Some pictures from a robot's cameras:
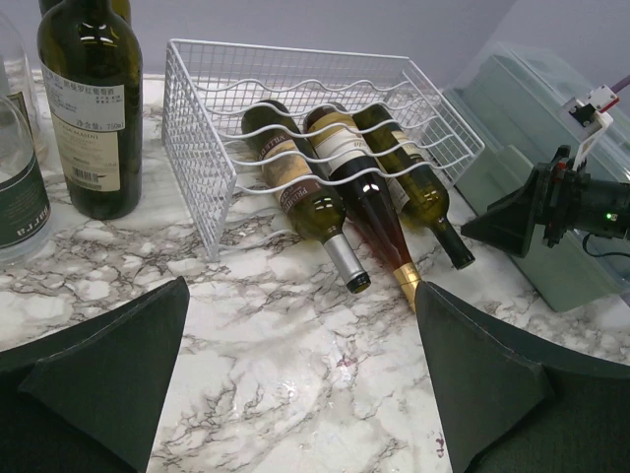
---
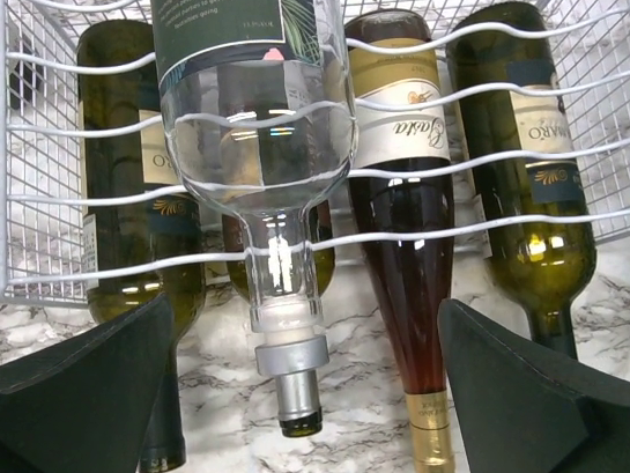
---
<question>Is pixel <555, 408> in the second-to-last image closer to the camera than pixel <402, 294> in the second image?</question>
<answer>Yes.</answer>
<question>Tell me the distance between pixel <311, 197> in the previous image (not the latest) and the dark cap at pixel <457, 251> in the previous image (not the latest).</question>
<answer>22.3 centimetres.</answer>
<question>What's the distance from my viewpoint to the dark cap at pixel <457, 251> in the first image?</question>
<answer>53.4 centimetres.</answer>
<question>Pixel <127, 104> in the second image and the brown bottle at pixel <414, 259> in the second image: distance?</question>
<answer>21.2 centimetres.</answer>
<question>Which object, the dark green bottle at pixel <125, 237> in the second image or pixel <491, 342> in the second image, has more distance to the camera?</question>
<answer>The dark green bottle at pixel <125, 237> in the second image.</answer>
